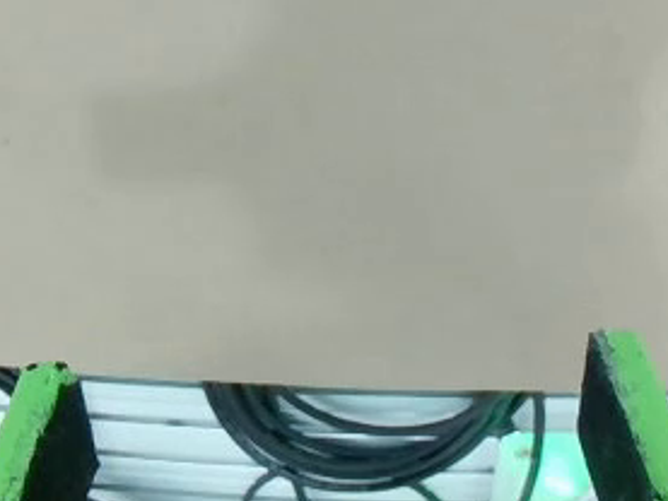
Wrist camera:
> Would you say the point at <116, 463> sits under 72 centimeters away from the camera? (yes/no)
yes
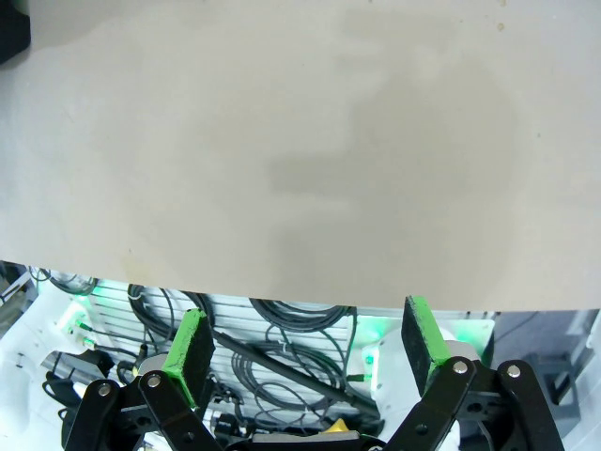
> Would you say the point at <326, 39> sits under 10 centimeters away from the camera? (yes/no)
no
